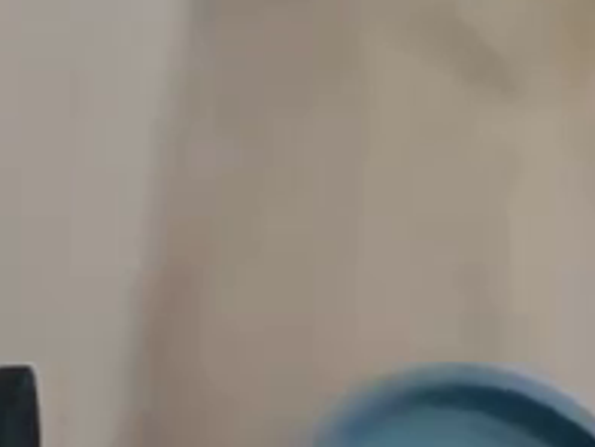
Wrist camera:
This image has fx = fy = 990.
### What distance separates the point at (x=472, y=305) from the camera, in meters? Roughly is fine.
Its depth is about 0.20 m.

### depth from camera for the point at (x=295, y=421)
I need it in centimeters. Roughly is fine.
18 cm from the camera.

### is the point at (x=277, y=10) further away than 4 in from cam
yes

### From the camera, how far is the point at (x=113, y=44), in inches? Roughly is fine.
Looks like 9 in.

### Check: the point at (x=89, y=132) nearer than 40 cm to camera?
yes

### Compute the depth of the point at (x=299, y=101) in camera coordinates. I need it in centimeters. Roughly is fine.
Close to 22 cm.

